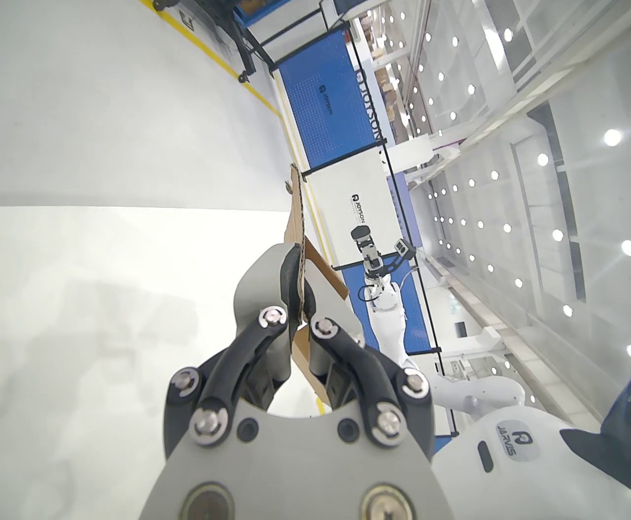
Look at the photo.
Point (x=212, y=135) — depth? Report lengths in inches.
Its depth is about 62.9 in.
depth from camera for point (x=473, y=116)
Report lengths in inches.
Roughly 158.6 in.
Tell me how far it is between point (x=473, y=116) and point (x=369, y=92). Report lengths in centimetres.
roughly 253.7 cm
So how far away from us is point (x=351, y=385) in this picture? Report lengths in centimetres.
About 7.2 cm.
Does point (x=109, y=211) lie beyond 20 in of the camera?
nope
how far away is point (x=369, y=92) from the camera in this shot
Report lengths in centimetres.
Somewhere near 290.5 cm.
